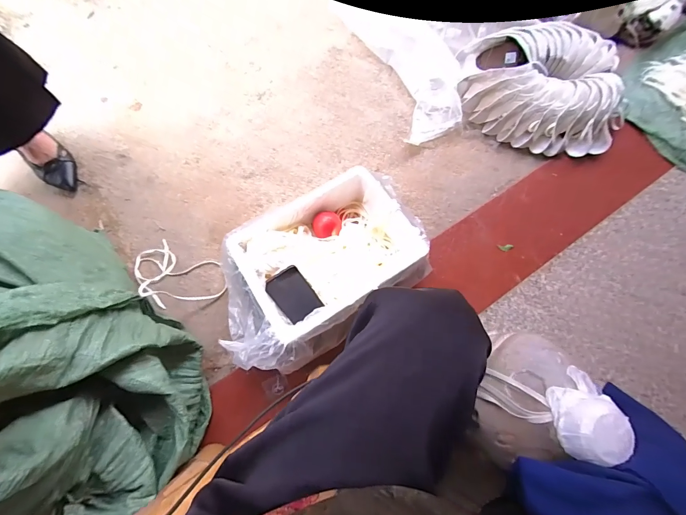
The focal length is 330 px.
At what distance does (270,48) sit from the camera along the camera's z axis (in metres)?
1.039

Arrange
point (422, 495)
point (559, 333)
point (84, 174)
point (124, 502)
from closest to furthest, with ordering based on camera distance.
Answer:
1. point (422, 495)
2. point (124, 502)
3. point (559, 333)
4. point (84, 174)

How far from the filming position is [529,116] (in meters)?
0.902

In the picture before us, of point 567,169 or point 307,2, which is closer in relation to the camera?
point 567,169

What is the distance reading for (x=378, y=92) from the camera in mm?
1021

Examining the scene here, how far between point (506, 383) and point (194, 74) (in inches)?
44.33

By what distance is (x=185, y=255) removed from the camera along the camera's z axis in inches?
32.25

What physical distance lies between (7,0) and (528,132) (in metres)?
1.610

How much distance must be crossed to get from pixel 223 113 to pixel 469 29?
83.1cm

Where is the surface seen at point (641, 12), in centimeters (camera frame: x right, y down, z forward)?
(96.4, -78.8, 106.7)

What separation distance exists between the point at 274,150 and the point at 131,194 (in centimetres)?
39.0

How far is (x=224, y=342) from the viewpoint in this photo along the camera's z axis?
2.194ft

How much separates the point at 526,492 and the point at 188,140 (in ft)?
3.375

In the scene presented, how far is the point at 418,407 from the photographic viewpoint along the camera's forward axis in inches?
12.34

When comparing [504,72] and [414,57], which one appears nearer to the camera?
[504,72]

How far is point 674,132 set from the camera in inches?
38.82

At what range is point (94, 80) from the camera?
38.17 inches

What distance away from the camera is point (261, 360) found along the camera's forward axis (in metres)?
0.589

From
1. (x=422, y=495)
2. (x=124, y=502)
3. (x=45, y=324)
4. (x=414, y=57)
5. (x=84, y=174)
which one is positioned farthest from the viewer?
(x=414, y=57)

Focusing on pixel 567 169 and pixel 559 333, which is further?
pixel 567 169

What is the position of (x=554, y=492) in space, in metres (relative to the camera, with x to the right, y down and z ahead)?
(0.229, 0.254, 0.360)

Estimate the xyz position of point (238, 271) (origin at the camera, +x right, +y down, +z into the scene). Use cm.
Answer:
(-20.6, 2.8, 65.1)

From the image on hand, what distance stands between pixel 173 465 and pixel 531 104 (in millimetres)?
1134
